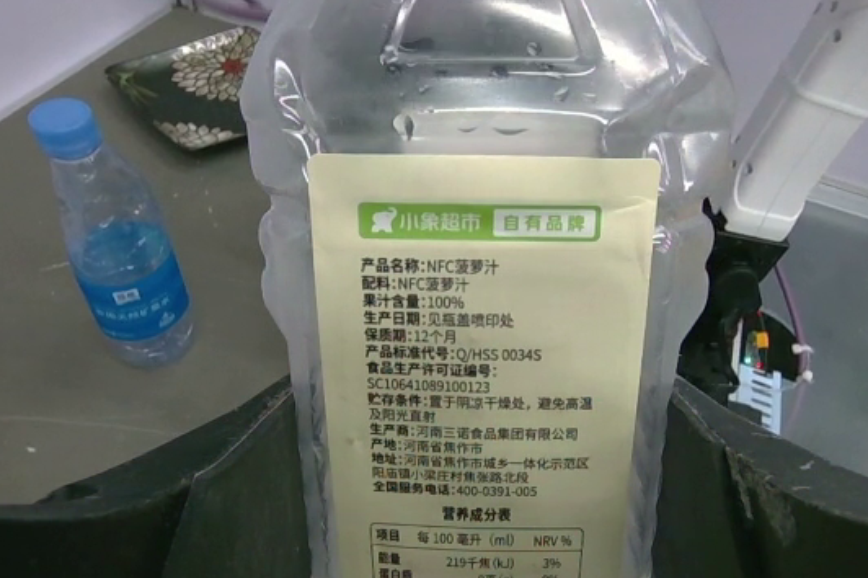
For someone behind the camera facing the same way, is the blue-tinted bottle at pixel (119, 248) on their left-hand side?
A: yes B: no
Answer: A: yes
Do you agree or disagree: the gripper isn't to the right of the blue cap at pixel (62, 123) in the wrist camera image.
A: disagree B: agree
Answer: A: disagree
